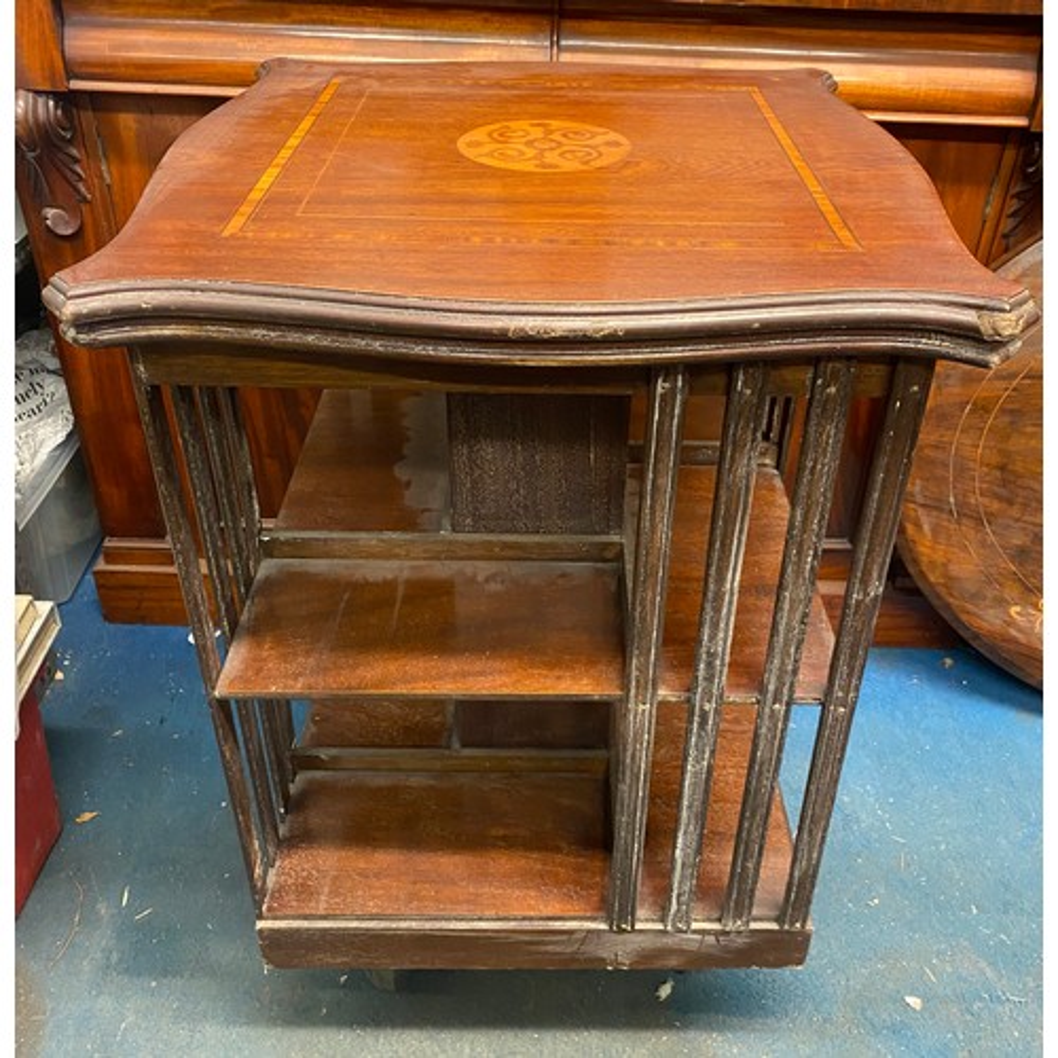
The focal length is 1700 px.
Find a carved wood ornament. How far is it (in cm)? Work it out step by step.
Position in the image: (51, 159)
Endpoints: (34, 92), (68, 235)
Size in the image = sqrt((68 - 34)^2 + (235 - 92)^2) = 147 px
Real size: about 14.7 cm
Depth = focal length * real size / size in the image = 1700 * 14.7 / 147 = 170.0 cm
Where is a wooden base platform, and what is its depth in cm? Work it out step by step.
Position in the image: (508, 868)
Endpoints: (271, 877), (788, 860)
Size in the image = sqrt((788 - 271)^2 + (877 - 860)^2) = 517 px
Real size: about 45.9 cm
Depth = focal length * real size / size in the image = 1700 * 45.9 / 517 = 150.9 cm
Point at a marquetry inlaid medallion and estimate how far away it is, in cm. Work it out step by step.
Position in the image: (544, 147)
Endpoints: (458, 144), (631, 147)
Size in the image = sqrt((631 - 458)^2 + (147 - 144)^2) = 173 px
Real size: about 14.1 cm
Depth = focal length * real size / size in the image = 1700 * 14.1 / 173 = 138.6 cm
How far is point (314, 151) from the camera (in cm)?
136.7
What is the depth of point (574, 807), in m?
1.575
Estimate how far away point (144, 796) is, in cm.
179.5
